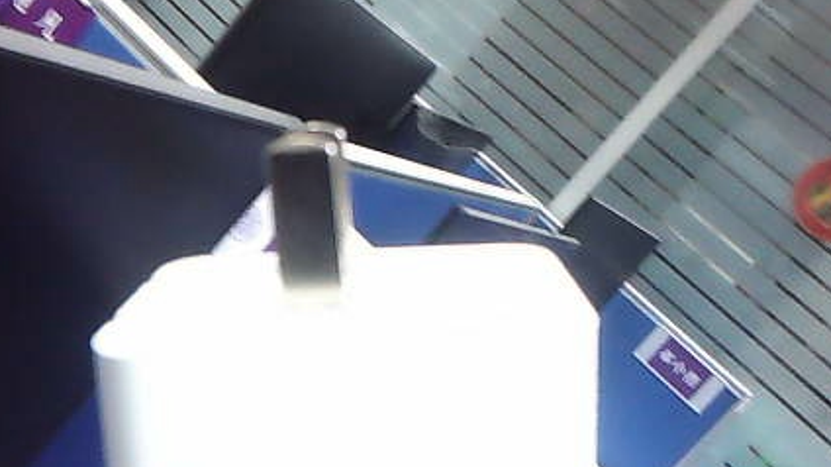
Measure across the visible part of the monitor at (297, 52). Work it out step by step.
True size ≈ 28.2 cm
Opposite edges: (244, 11), (393, 126)
Size in pixels = √((393 − 244)² + (126 − 11)²) = 188 px
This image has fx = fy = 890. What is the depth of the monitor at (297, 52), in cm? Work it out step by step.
Distance from the camera = focal length × true size ÷ size in pixels = 890 × 28.2 ÷ 188 = 133.5 cm
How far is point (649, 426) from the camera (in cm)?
160.9
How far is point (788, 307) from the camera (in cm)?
161.0
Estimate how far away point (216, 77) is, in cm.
118.6
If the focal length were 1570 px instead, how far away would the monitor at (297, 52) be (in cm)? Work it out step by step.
Distance from the camera = focal length × true size ÷ size in pixels = 1570 × 28.2 ÷ 188 = 235.5 cm
